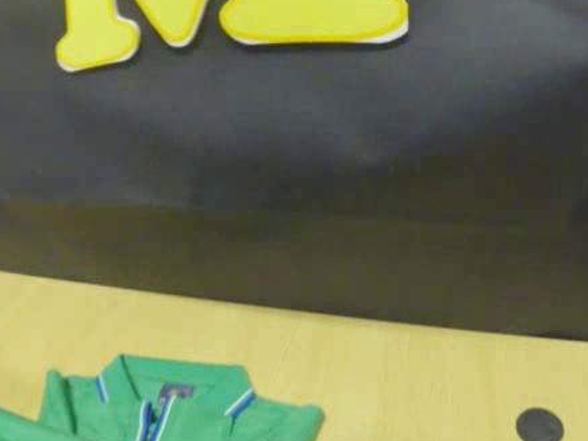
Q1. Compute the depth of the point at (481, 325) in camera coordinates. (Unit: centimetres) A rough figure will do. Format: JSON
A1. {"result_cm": 46}

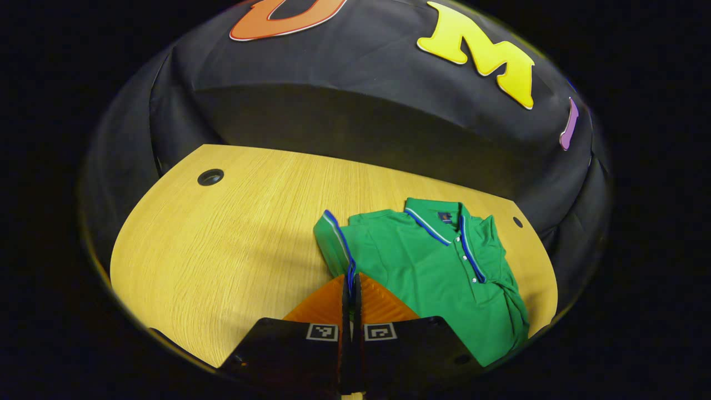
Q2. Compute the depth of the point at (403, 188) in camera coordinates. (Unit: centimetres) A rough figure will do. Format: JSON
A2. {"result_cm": 34}

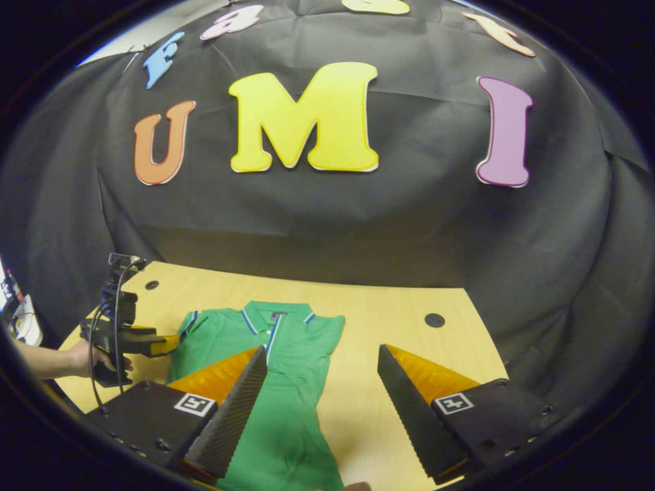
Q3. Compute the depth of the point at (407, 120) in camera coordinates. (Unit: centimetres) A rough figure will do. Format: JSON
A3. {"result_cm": 38}

